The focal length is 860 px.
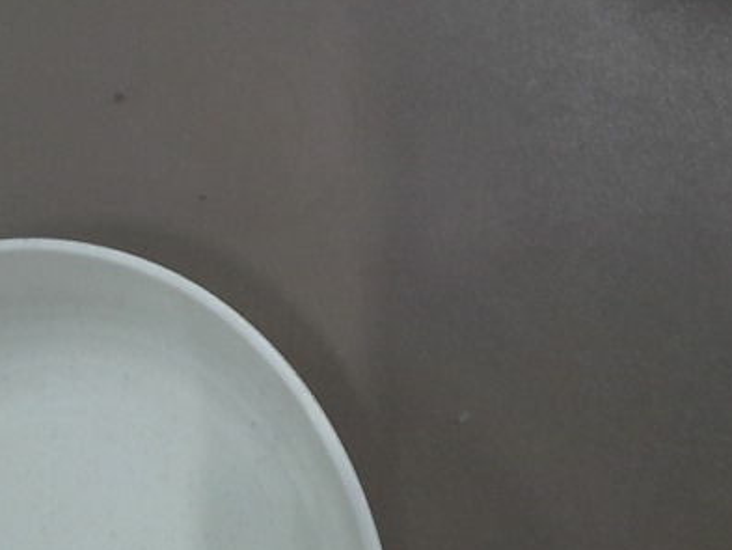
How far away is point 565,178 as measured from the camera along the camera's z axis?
21.1 centimetres

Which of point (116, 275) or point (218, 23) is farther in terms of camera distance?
point (218, 23)

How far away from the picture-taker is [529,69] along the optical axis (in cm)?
22.0

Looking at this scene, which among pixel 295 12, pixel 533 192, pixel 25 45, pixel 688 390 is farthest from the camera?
pixel 25 45

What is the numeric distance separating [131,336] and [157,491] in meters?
0.04

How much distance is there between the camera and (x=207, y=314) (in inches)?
8.15

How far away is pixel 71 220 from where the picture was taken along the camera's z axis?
25.0 centimetres

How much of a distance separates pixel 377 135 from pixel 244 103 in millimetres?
41

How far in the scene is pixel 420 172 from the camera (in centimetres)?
22.2

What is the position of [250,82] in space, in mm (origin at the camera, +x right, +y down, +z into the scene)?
(-32, -54, 244)

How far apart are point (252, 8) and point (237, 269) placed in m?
0.08

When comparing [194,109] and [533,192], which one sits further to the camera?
[194,109]

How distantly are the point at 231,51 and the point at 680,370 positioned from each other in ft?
0.49

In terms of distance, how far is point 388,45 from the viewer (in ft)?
0.77

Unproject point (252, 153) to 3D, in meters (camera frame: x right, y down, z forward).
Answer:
(-0.031, -0.033, 0.238)

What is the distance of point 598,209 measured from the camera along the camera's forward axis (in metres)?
0.21

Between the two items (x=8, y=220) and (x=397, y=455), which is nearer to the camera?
(x=397, y=455)

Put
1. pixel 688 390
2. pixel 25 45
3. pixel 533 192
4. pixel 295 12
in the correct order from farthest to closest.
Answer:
pixel 25 45, pixel 295 12, pixel 533 192, pixel 688 390

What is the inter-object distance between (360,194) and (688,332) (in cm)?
8.8

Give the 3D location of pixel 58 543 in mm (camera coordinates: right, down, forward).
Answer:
(-77, 68, 221)

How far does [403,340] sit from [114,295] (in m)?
0.07

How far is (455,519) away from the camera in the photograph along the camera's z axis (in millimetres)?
198

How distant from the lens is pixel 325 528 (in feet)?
0.65
